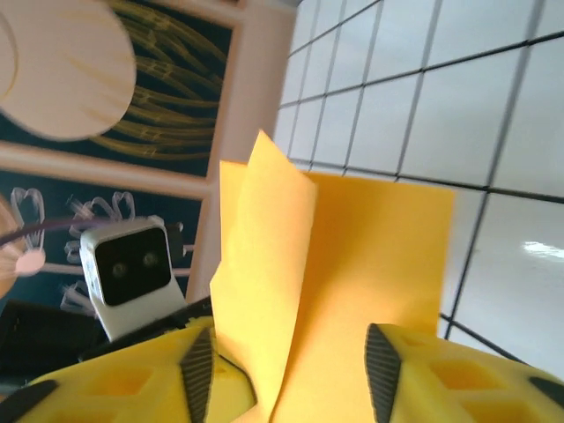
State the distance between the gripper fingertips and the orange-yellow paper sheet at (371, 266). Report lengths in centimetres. It's 3.1 cm.
